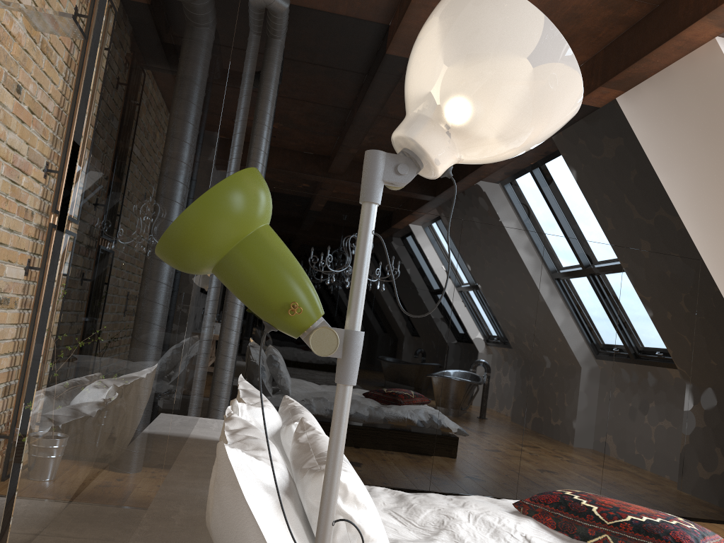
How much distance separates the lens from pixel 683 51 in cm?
390

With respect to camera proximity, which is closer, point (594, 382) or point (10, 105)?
point (10, 105)

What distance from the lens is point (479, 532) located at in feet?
7.66

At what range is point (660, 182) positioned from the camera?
497cm

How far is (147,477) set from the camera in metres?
1.67

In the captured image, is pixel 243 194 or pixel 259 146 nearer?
pixel 243 194

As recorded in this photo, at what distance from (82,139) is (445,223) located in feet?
13.3

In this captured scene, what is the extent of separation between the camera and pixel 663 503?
4.78 m

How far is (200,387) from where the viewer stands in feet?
10.2

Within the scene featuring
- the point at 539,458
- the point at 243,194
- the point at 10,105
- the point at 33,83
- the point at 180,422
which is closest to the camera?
the point at 243,194

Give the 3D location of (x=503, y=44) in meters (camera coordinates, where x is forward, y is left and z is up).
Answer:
(0.81, -0.18, 0.29)

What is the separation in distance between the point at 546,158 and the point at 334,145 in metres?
1.64

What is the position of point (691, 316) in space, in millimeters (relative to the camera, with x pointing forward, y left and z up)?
(4925, -2585, -353)

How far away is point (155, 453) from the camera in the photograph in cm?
177

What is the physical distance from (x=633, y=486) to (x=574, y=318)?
1.35 meters

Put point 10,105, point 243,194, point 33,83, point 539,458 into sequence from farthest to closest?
point 539,458, point 33,83, point 10,105, point 243,194

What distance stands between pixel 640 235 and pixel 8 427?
453 centimetres

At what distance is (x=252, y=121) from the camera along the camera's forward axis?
4468 millimetres

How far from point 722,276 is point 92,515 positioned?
5.03 m

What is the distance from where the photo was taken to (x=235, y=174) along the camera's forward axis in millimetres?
806

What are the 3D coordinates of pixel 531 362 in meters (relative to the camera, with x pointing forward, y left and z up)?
(4.68, -1.26, -0.68)

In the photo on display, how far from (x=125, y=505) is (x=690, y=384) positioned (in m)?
4.68

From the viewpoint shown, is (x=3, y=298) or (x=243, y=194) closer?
(x=243, y=194)
